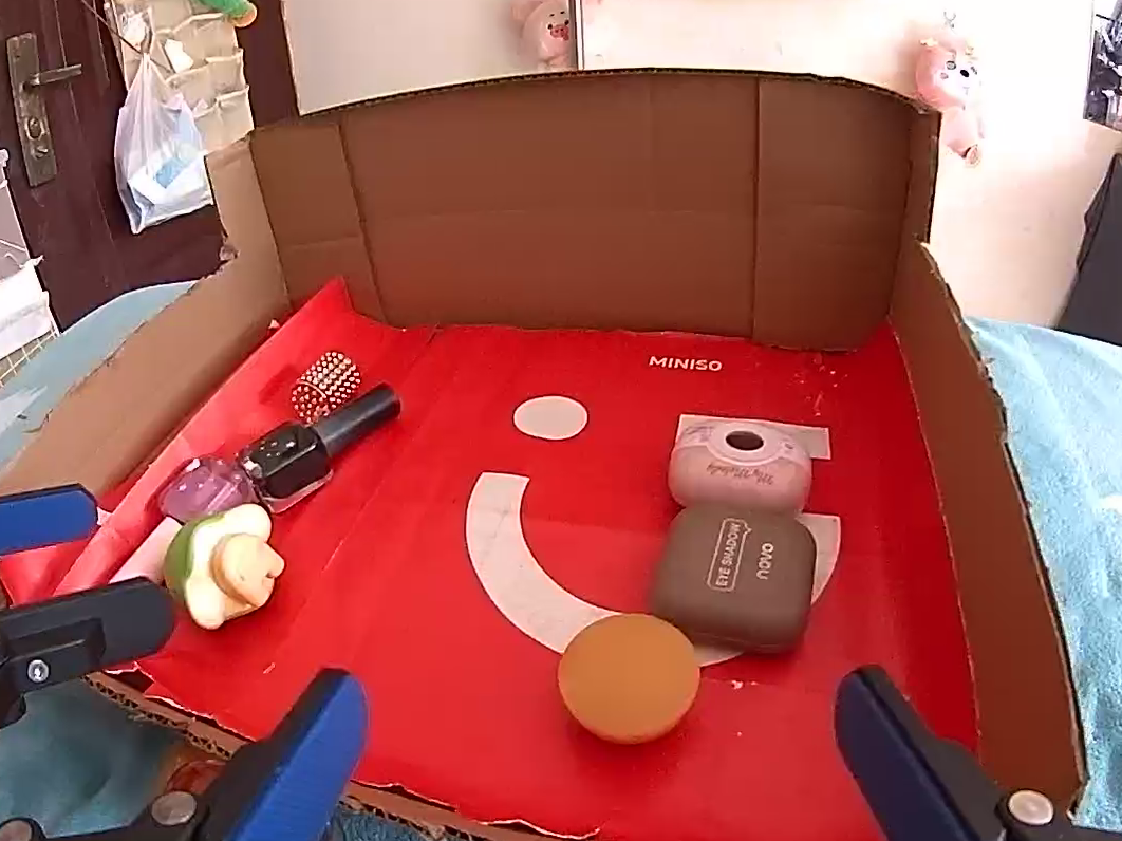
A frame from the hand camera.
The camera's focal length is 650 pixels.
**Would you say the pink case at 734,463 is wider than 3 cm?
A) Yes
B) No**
A

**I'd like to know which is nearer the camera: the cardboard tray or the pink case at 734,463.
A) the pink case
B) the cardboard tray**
A

